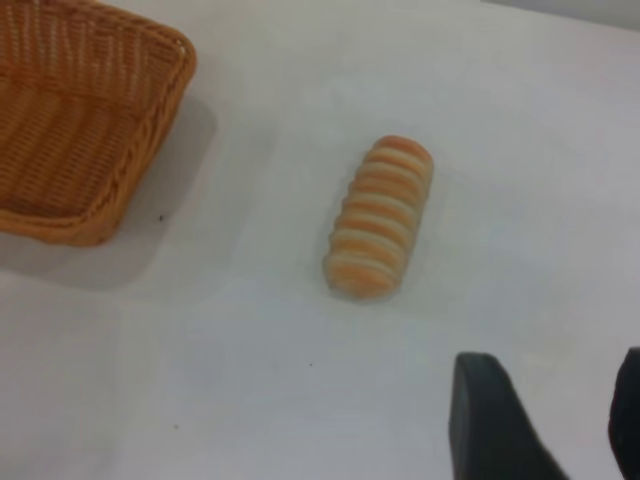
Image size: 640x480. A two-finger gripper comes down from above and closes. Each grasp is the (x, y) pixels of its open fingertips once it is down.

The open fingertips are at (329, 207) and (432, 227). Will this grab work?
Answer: Yes

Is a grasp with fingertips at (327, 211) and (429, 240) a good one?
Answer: Yes

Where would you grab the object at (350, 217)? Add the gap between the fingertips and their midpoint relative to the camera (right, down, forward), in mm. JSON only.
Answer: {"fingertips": [[330, 206], [429, 236]], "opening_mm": 85, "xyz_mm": [53, -20, 500]}

